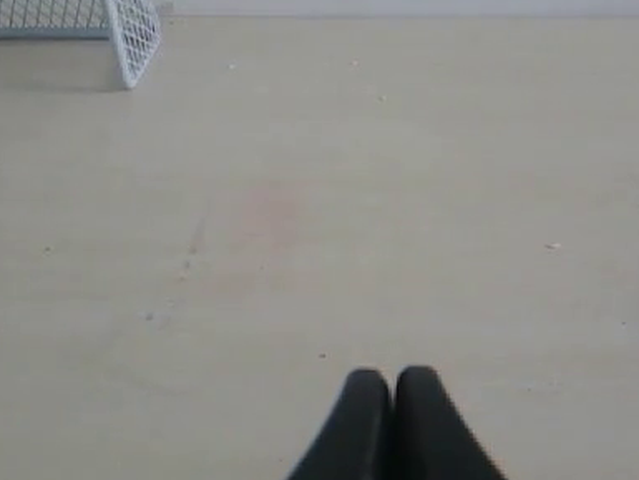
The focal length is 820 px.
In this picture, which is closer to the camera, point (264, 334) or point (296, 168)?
point (264, 334)

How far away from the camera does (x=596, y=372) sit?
34.7cm

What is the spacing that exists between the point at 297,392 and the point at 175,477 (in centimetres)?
6.0

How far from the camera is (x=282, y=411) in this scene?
13.74 inches

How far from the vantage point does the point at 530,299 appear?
15.22 inches

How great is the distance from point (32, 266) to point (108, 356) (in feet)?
0.28

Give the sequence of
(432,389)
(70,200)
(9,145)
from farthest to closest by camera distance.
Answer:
(9,145) > (70,200) > (432,389)

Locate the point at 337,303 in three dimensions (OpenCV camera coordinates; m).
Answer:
(0.009, 0.030, 0.397)

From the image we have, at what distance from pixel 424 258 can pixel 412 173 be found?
7.8 centimetres

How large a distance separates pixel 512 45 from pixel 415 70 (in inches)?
3.25

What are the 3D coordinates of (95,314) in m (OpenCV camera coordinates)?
(-0.106, 0.035, 0.405)

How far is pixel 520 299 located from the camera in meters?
0.39

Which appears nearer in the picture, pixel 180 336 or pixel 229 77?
pixel 180 336

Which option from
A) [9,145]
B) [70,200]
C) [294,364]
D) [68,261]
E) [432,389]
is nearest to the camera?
[432,389]

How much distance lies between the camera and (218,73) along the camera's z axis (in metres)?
0.60

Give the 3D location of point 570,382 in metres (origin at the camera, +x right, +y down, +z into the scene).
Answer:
(0.107, 0.061, 0.345)

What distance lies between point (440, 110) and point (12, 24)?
35.2 centimetres

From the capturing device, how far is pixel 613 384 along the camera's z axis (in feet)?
1.12

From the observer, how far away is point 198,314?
39.9 centimetres

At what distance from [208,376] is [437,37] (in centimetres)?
36.0

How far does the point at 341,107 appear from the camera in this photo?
546 mm

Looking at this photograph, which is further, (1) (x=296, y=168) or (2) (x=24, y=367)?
(1) (x=296, y=168)

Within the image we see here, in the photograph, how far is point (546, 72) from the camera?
566mm
